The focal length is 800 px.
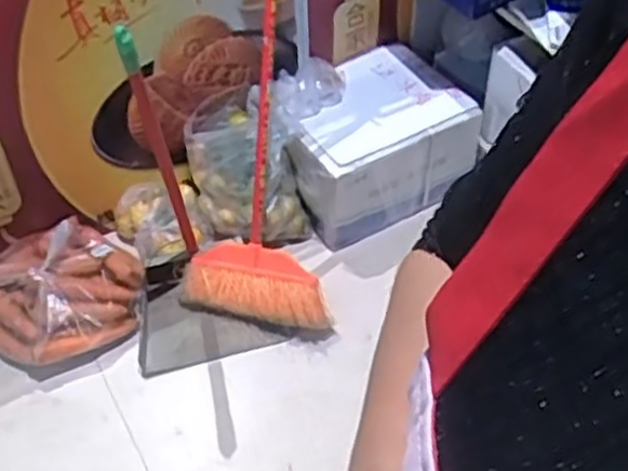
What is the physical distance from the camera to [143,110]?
178.1 centimetres

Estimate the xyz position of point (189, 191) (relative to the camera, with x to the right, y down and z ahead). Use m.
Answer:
(-0.301, -0.106, 1.936)

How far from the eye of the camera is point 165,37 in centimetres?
165.6

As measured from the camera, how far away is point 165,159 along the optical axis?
6.159 feet

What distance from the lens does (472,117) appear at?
5.707 feet

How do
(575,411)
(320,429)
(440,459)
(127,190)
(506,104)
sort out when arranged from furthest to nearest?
(127,190) → (506,104) → (320,429) → (440,459) → (575,411)

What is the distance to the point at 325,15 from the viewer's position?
1777mm

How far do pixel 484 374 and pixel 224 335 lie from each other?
153.1cm

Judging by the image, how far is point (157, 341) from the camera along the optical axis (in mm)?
1710

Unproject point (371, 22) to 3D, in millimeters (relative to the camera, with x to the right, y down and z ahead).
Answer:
(130, -486, 1832)

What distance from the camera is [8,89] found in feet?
5.136

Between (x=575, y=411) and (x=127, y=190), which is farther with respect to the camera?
(x=127, y=190)

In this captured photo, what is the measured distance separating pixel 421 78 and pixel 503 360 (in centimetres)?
163.0

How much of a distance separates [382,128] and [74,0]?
68.7cm

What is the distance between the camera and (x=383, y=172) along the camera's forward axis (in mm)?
1748

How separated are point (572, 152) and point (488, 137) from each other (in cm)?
159.0

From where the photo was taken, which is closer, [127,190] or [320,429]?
[320,429]

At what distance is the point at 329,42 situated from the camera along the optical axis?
1.833m

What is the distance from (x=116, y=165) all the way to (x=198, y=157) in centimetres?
19.2

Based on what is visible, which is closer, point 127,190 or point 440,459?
point 440,459

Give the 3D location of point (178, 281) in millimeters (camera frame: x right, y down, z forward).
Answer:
(-306, 104, 1812)

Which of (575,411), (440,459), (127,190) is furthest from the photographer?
(127,190)

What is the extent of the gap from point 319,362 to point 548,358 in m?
1.461
